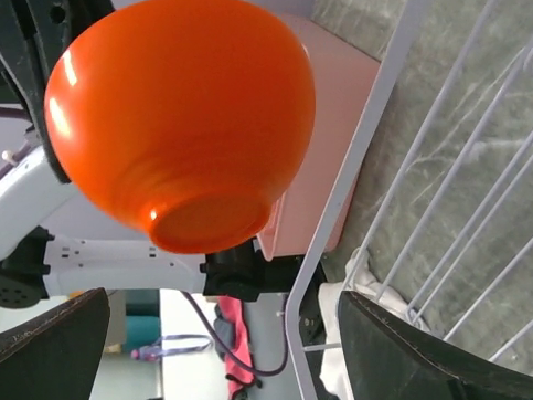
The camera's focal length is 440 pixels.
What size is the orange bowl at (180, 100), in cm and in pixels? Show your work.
Physical size ≈ 8.9 cm
Edge pixels: (74, 41), (292, 178)
Size in pixels = √((292 − 74)² + (178 − 41)²) = 257 px
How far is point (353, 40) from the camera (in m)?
0.473
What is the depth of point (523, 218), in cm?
26.0
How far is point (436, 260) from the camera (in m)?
0.340
